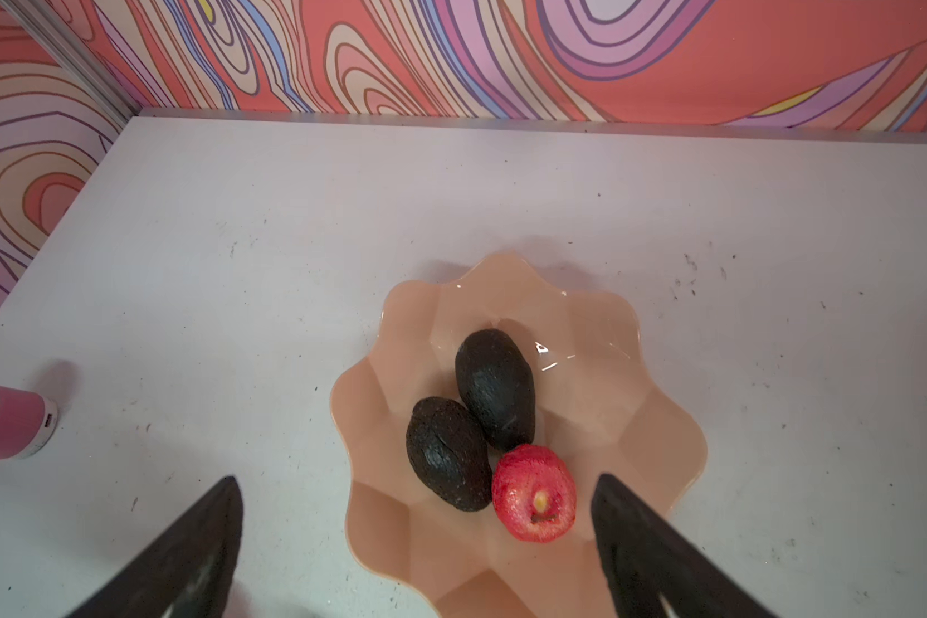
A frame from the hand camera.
> distance from fingertips to the avocados? Tell me briefly.
Roughly 198 mm.
> distance from fingertips to the fruit bowl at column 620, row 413? Tell me briefly.
Roughly 250 mm.
